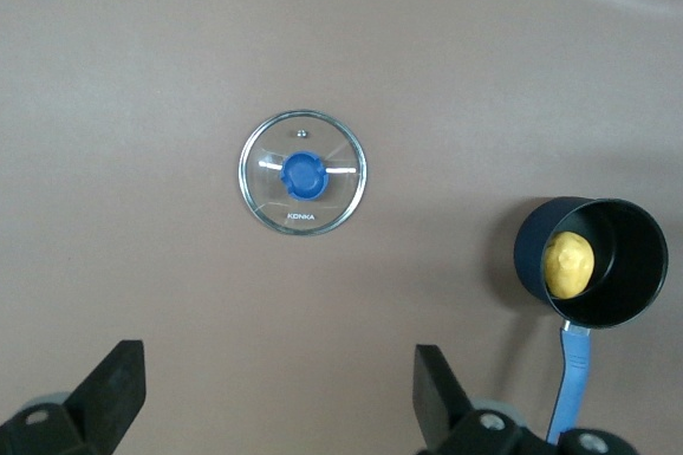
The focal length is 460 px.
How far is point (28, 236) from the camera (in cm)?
61.7
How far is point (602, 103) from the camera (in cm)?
64.3
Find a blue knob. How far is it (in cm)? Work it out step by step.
Location: (303, 171)
Endpoints: (293, 153), (315, 199)
Span in the image = √((315 - 293)² + (199 - 153)²) = 51 px
Real span ≈ 6.4 cm
Distance from the camera = focal length · real span / span in the image = 460 · 6.4 / 51 = 57.7 cm
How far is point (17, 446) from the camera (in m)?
0.095
